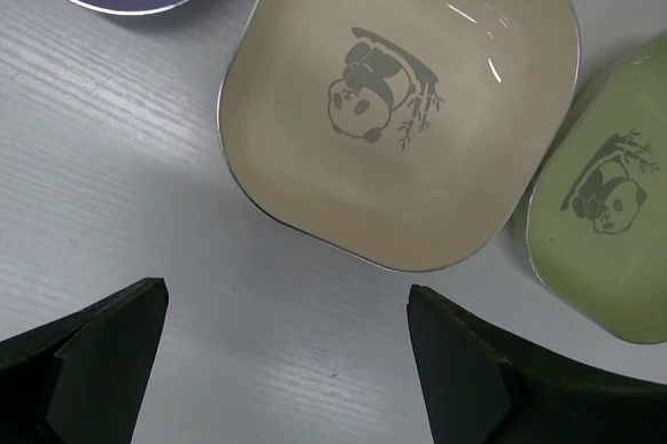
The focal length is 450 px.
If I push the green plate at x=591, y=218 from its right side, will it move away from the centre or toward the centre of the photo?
toward the centre
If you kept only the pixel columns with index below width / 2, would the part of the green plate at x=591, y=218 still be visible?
no
